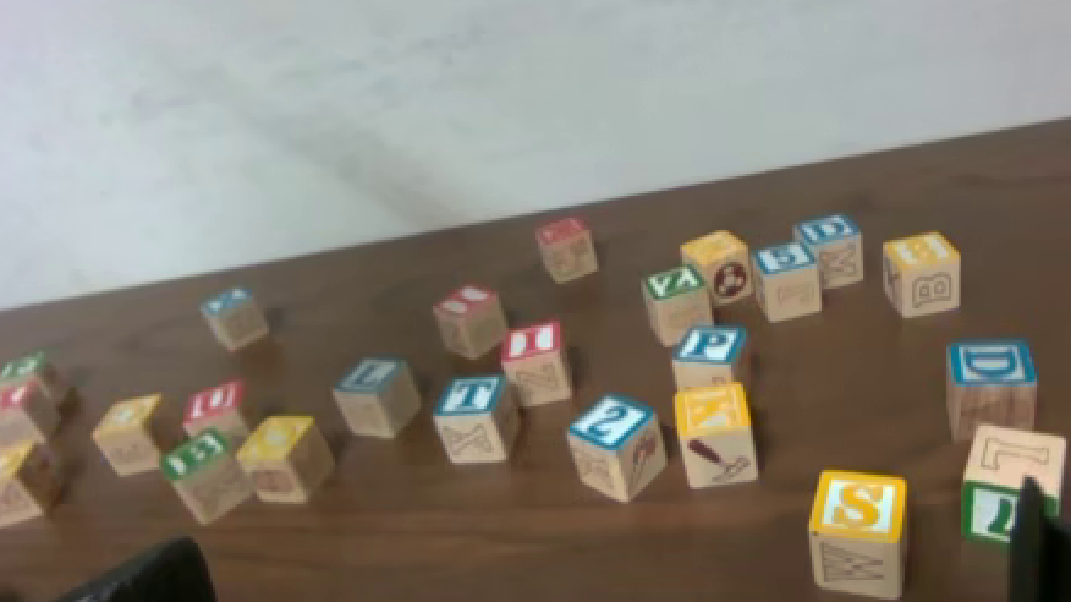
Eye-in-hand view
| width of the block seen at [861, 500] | 0.030 metres. |
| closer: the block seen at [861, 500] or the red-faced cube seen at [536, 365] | The block. |
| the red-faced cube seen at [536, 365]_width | 0.031 metres. |
